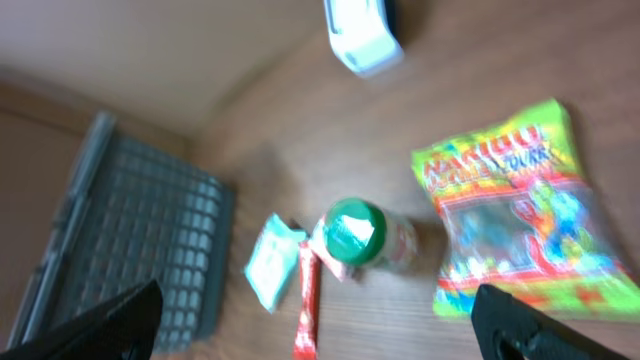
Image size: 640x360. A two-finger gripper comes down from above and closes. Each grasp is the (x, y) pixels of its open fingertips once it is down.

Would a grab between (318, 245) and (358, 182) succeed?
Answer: No

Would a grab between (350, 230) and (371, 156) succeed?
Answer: No

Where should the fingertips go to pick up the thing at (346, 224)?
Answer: [[353, 275], [376, 195]]

